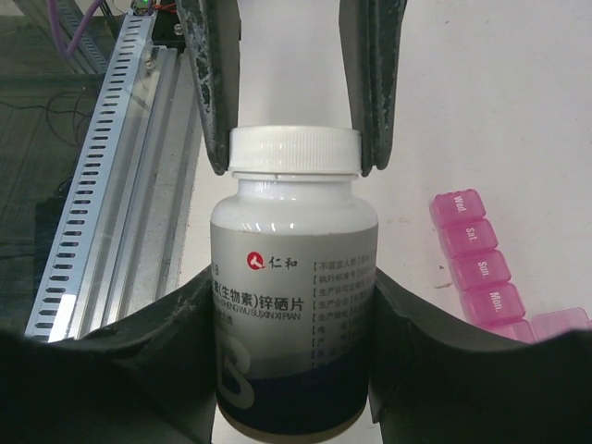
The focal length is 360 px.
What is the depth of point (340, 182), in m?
0.098
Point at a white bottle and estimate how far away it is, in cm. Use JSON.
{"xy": [294, 236], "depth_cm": 8.8}
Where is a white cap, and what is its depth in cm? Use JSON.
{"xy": [276, 150], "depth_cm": 9.0}
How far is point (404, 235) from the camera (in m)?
0.326
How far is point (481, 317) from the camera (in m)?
0.276
